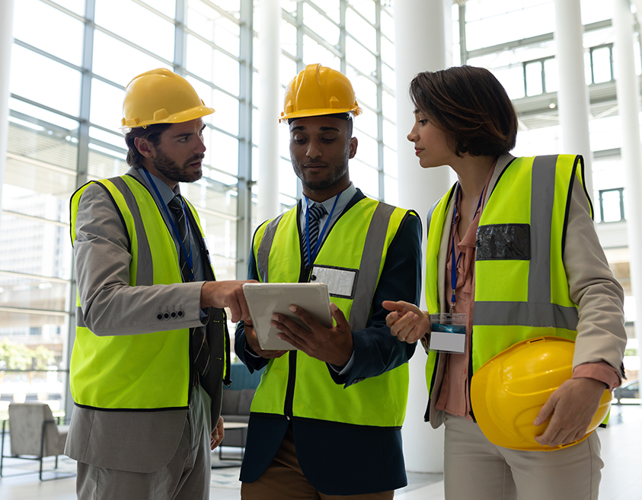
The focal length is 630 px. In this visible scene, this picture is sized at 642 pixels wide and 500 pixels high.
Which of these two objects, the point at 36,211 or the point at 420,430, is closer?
the point at 420,430

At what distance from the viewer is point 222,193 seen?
15.2m

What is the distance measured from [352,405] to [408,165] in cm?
510

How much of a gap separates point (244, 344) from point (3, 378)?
10.0 metres

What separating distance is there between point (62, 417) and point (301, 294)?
8.25m

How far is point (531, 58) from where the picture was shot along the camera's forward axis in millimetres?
23306

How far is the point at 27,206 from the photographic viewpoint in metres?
11.0

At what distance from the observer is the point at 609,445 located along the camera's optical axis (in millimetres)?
9506

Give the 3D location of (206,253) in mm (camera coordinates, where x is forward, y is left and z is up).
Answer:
(2575, 473, -14)

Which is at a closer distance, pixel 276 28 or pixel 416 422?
pixel 416 422

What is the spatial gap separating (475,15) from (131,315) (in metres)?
24.4

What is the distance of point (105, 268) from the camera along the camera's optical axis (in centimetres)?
201

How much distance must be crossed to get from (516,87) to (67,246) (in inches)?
707

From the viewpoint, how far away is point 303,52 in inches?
697

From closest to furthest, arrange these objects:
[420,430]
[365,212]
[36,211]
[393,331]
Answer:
[393,331]
[365,212]
[420,430]
[36,211]

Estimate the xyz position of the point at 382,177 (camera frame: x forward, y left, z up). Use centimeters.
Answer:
(2035, -201, 234)

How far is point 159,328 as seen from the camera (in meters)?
1.96

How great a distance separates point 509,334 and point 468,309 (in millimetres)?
211

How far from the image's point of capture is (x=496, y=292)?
5.97 ft

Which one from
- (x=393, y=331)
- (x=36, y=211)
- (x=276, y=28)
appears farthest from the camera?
(x=276, y=28)

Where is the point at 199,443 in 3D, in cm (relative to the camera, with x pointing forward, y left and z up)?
(233, 45, -72)

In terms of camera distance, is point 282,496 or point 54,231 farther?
point 54,231

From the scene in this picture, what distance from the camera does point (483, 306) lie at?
1.84m
